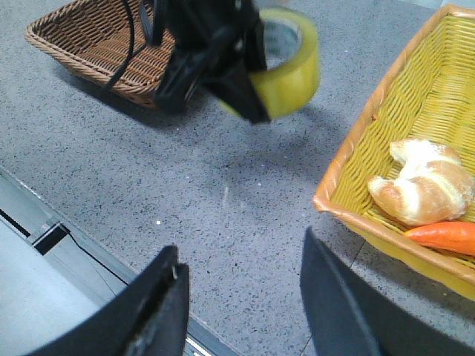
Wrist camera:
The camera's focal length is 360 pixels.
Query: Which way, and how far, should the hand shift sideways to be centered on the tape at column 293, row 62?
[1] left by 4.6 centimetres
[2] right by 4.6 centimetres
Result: [2] right by 4.6 centimetres
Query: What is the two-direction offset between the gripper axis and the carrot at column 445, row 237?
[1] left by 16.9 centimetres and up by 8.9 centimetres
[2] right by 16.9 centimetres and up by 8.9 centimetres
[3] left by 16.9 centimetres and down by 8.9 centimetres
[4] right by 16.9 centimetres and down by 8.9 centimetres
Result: [4] right by 16.9 centimetres and down by 8.9 centimetres
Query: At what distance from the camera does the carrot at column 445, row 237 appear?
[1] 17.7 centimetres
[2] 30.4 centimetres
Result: [2] 30.4 centimetres
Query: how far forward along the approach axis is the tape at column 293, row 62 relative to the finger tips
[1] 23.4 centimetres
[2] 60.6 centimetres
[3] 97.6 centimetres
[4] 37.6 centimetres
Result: [1] 23.4 centimetres
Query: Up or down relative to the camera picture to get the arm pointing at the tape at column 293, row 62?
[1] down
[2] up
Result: [2] up
